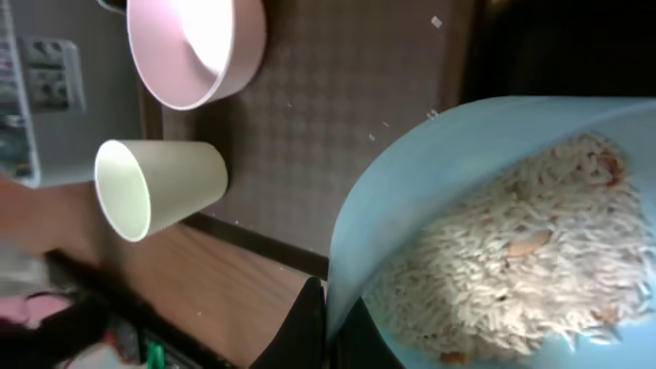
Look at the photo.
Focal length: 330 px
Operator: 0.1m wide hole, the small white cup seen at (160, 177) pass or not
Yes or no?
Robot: Yes.
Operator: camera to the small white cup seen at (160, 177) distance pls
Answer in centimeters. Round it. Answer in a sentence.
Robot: Seen from the camera, the small white cup seen at (160, 177) lies at a depth of 24cm.
